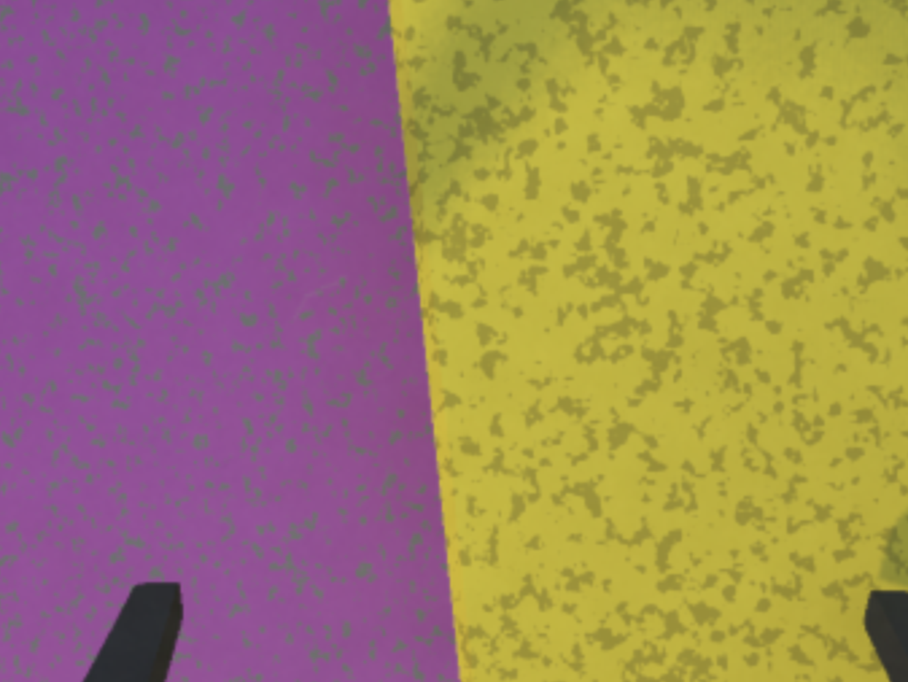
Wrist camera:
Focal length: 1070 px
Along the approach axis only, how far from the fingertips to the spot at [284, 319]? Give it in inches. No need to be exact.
2

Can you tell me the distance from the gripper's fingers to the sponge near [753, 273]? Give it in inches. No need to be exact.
2

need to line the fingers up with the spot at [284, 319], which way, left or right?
left

